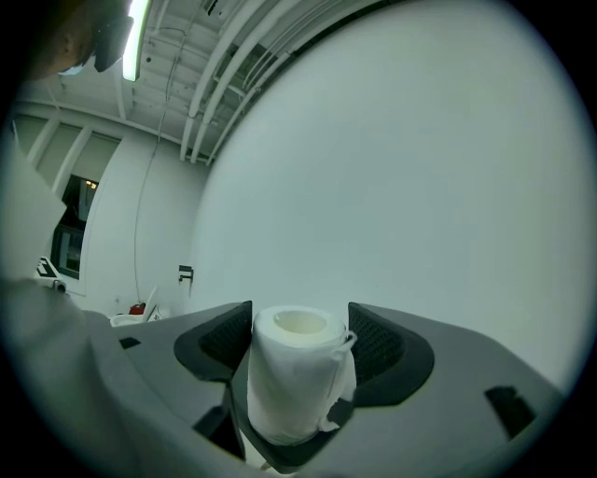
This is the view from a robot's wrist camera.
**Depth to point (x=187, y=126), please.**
1059 mm

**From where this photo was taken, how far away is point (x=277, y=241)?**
233 mm

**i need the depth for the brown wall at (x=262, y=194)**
not in the image

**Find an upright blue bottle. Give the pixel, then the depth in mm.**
not in view

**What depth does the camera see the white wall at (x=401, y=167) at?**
118 mm

